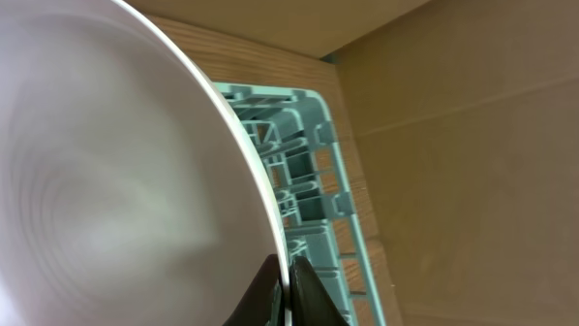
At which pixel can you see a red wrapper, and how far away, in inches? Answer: no red wrapper in this image
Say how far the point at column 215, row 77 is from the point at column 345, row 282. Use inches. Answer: 12.2
